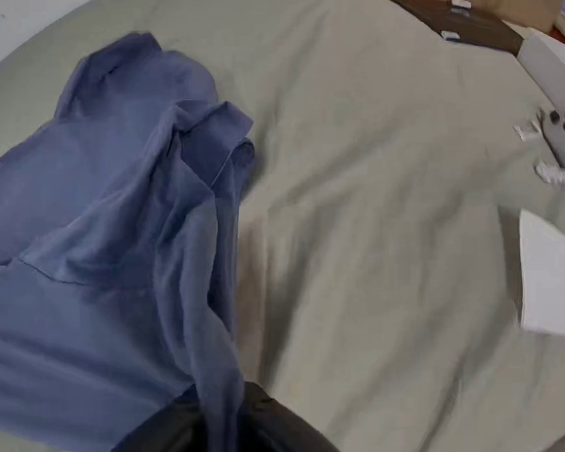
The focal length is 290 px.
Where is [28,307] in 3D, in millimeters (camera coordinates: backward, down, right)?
(-151, 57, -193)

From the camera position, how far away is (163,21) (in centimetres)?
35.8

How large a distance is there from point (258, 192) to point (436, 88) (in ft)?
0.710

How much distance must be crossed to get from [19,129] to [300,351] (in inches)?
19.03

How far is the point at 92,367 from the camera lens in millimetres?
135

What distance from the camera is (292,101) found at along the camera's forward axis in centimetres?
24.0

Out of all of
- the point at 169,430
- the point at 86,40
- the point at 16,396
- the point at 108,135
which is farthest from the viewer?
the point at 86,40

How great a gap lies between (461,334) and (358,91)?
21.1 centimetres

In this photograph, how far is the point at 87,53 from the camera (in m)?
0.356

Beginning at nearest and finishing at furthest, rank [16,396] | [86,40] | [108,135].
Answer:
[16,396]
[108,135]
[86,40]

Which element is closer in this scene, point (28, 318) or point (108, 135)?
point (28, 318)

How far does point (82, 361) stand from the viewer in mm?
136

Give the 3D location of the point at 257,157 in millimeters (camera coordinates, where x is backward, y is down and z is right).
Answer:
(-215, -53, -18)

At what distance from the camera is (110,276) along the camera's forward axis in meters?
0.167

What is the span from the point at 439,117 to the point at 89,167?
1.051ft

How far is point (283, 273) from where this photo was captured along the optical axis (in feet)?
0.572

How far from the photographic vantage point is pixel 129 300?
0.159 metres

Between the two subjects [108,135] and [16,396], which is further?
[108,135]

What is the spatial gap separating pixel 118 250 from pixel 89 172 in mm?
98

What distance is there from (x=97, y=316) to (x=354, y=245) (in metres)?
0.173

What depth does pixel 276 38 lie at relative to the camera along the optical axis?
294 millimetres

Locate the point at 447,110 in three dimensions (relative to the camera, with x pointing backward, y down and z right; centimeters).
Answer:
(-23.4, -11.1, 15.9)

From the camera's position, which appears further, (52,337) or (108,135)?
(108,135)
